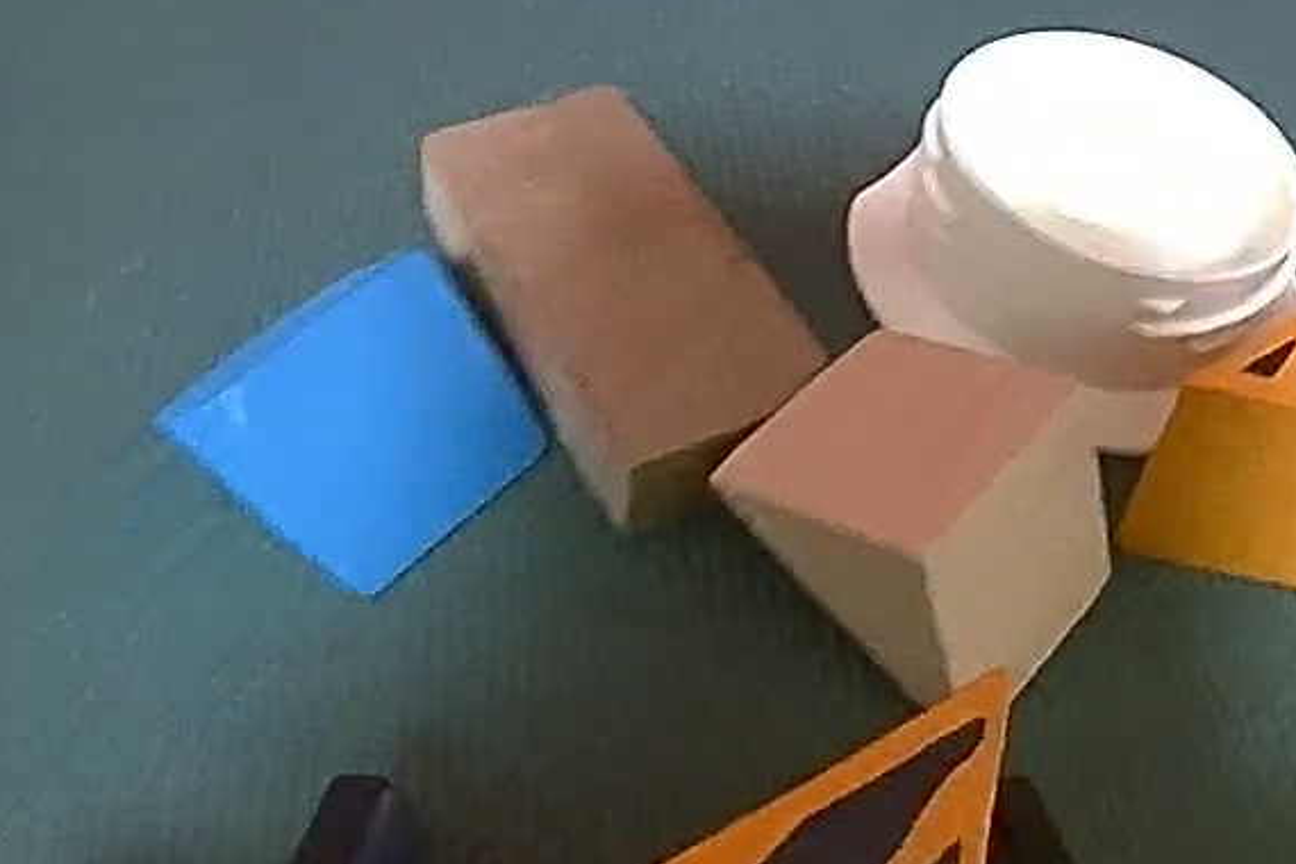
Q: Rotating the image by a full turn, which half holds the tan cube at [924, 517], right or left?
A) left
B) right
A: B
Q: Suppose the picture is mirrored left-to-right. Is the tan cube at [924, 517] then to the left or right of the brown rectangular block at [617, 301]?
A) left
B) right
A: A
